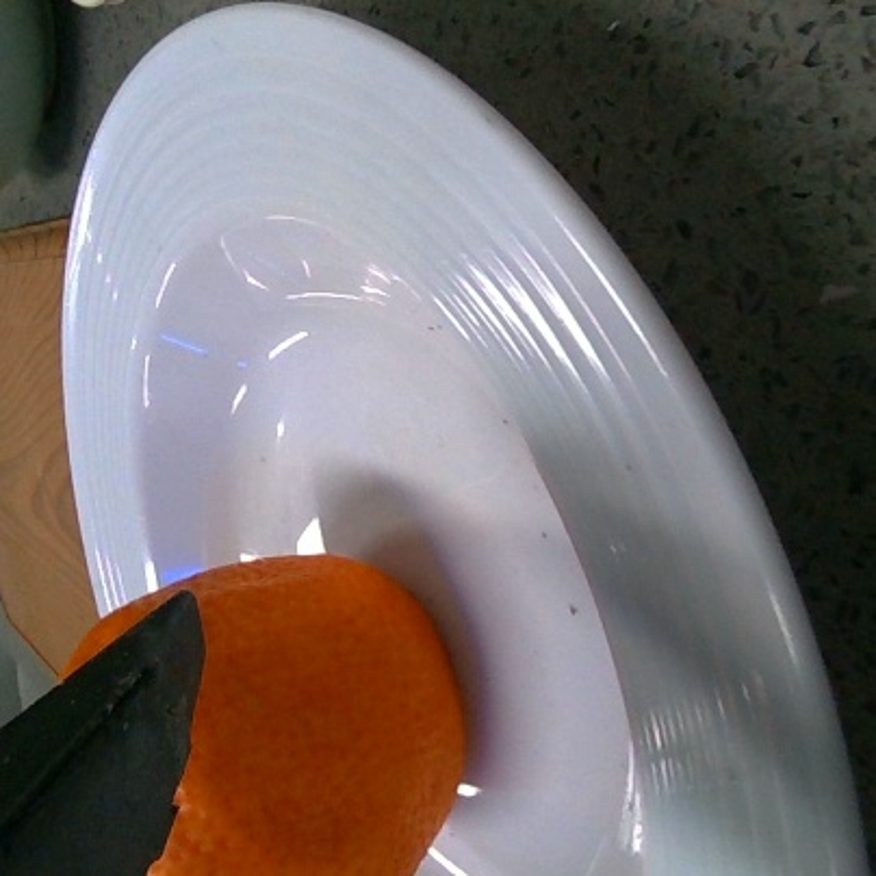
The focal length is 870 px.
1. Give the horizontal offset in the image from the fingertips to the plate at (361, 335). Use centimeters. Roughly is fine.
3 centimeters left.
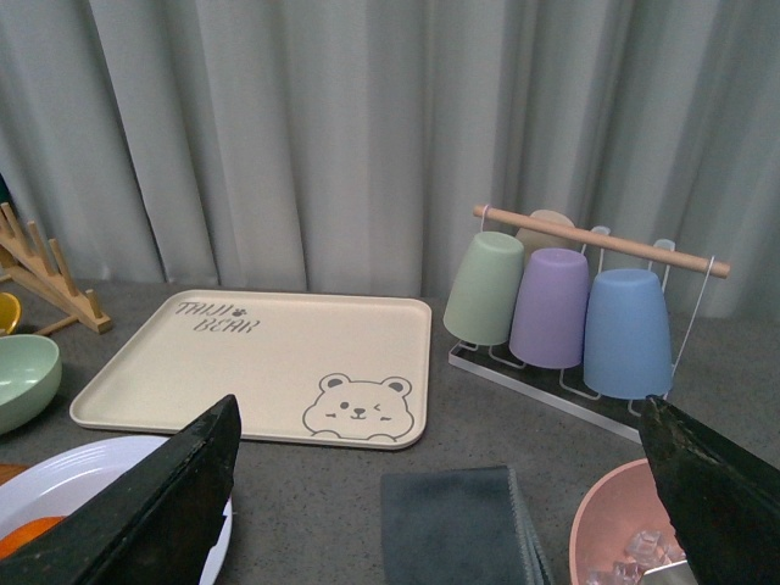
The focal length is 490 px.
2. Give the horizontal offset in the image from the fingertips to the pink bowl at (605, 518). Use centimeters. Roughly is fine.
14 centimeters right.
